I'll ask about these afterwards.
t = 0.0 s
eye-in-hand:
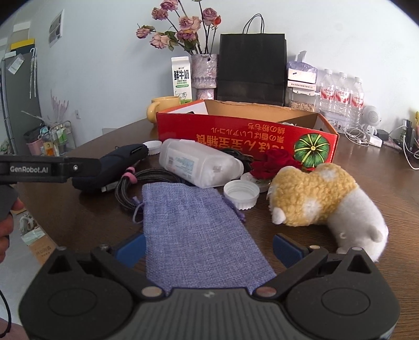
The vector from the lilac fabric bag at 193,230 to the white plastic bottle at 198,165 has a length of 80 millimeters.
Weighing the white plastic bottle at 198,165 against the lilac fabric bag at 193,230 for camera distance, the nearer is the lilac fabric bag.
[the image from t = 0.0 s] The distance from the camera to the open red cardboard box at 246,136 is 303 millimeters.
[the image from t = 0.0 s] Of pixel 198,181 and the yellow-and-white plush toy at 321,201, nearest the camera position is the yellow-and-white plush toy at 321,201.
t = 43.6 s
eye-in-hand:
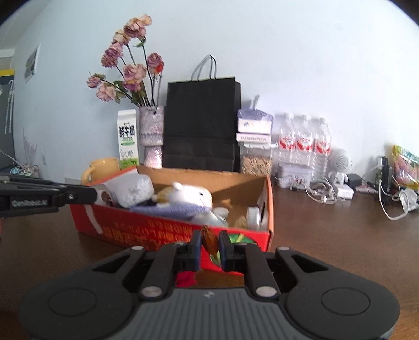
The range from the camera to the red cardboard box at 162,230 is 230 millimeters.
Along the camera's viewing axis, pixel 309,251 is 268 millimeters out.
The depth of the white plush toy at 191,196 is 278 millimeters.
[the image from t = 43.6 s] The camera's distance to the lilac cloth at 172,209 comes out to 231 millimeters.
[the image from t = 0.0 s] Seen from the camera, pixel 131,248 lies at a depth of 103 millimeters.
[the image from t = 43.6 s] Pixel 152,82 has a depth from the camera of 572 millimeters.
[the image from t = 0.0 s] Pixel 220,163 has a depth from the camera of 235 millimeters.
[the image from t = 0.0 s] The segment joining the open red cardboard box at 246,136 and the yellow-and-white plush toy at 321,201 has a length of 180 millimeters.
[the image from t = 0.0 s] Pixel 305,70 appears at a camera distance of 493 millimeters.
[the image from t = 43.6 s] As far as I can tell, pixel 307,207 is 422 millimeters from the camera.
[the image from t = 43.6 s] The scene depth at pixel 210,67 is 620 millimeters.
